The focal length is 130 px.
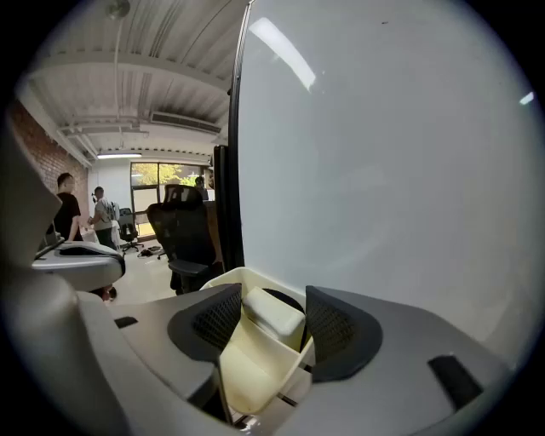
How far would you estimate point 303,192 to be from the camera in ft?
0.346

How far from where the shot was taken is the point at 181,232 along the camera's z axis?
0.789m

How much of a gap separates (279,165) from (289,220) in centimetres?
5.3

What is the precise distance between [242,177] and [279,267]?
0.372 feet

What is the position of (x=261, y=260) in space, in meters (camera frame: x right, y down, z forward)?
(-0.014, 0.051, 0.147)

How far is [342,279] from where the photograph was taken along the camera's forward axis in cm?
9.0

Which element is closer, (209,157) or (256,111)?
(256,111)

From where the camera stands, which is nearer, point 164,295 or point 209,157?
point 164,295

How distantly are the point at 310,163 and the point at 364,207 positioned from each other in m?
0.053

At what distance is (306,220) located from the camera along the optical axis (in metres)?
0.106

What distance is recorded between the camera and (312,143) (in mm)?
94

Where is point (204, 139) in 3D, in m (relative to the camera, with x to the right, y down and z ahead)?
(-1.655, -1.893, 2.619)

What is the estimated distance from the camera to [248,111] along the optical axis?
133mm

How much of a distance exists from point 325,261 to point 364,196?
5.9 centimetres

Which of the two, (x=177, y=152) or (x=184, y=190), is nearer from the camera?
(x=184, y=190)

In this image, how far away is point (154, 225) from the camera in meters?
0.626

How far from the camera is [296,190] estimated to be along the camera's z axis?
10.9cm
